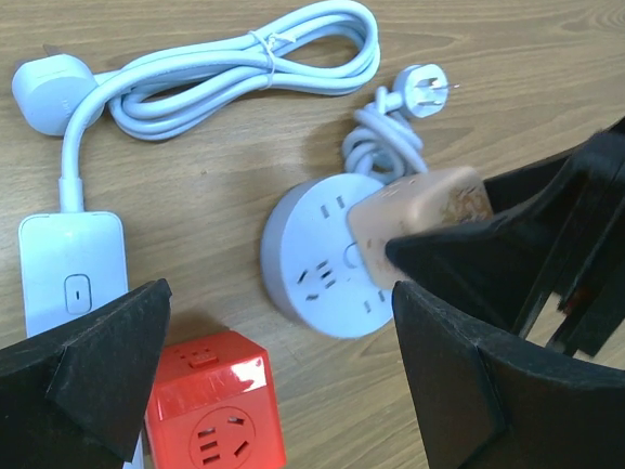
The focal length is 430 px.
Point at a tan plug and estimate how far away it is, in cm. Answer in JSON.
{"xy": [414, 215], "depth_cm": 20.6}
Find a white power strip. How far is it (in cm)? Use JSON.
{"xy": [72, 270], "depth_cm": 19.3}
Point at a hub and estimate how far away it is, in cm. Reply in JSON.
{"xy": [322, 270], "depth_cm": 24.7}
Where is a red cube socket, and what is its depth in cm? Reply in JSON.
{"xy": [213, 417], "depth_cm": 19.0}
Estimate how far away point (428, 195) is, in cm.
20.8
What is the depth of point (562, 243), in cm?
12.6
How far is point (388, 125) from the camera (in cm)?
25.0
